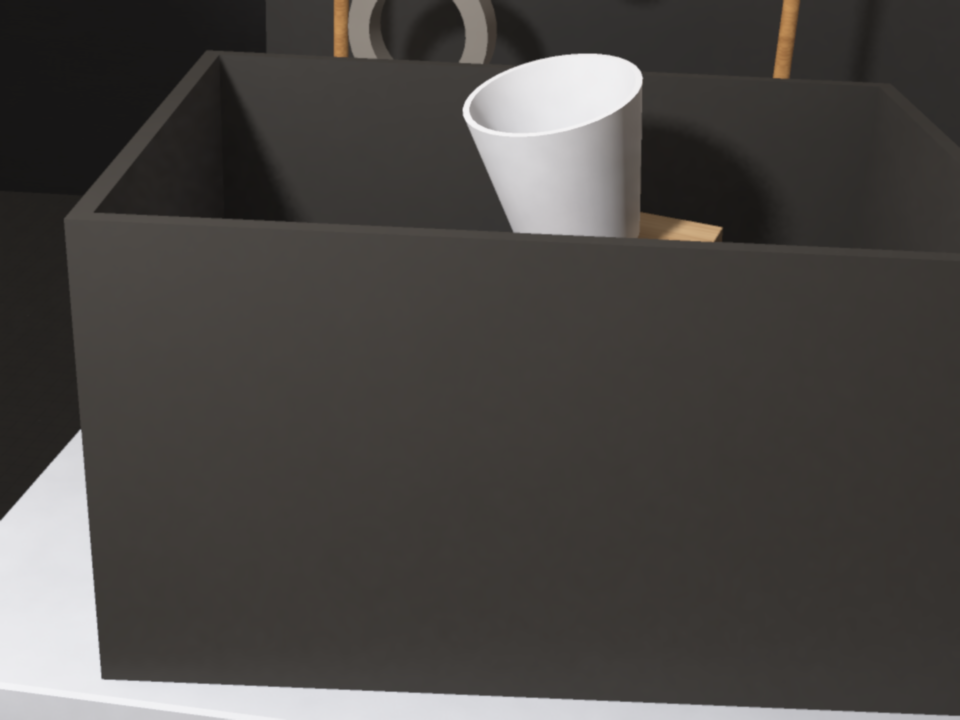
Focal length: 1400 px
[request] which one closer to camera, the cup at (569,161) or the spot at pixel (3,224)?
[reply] cup at (569,161)
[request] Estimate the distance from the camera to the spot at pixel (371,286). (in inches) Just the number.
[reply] 21.8
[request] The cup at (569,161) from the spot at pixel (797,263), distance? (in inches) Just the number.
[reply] 6.0
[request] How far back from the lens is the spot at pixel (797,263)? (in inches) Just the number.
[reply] 21.6
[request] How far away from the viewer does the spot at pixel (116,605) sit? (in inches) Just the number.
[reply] 24.4
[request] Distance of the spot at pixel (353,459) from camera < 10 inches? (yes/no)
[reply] no
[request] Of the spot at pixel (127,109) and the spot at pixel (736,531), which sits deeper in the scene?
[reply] spot at pixel (127,109)
